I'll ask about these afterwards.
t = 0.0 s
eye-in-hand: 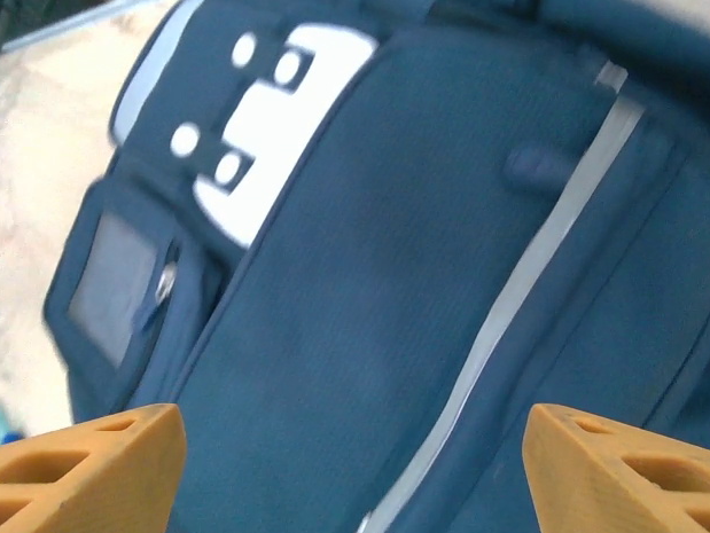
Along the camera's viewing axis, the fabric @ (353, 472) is 6.4 inches out.
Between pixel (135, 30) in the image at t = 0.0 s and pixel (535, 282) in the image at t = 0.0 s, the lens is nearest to pixel (535, 282) in the image at t = 0.0 s.
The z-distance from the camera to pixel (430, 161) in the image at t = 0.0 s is 6.8 inches.
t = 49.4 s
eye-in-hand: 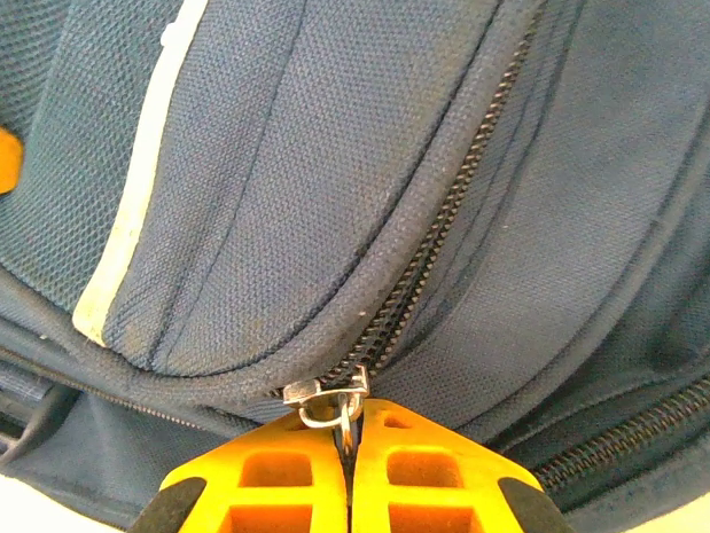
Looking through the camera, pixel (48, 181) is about 3.3 inches away.
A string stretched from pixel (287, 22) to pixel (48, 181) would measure 2.1 inches.
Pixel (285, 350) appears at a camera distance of 3.0 inches.
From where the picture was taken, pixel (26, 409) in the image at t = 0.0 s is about 16.7 inches away.
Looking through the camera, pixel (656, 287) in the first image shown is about 5.3 inches away.
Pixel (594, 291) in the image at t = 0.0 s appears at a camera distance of 5.6 inches.
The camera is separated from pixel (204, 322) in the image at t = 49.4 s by 3.1 inches.
